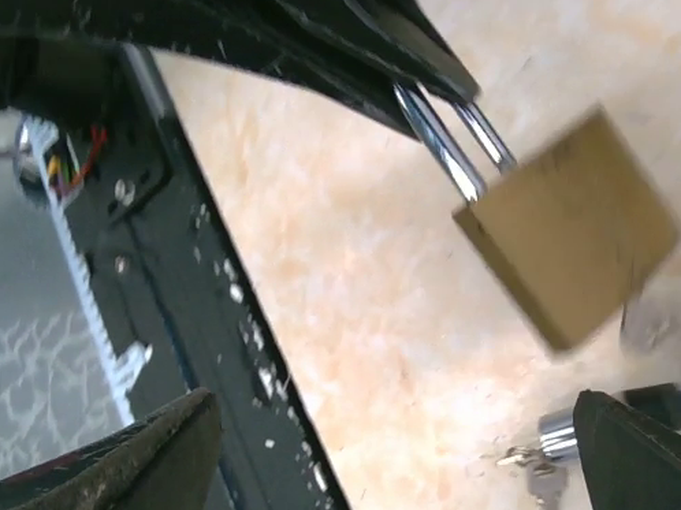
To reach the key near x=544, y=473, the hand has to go right.
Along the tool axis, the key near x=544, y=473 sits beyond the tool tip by 4.5 cm.
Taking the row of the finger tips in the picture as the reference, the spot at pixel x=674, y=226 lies above it.
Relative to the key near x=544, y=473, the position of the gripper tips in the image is higher.
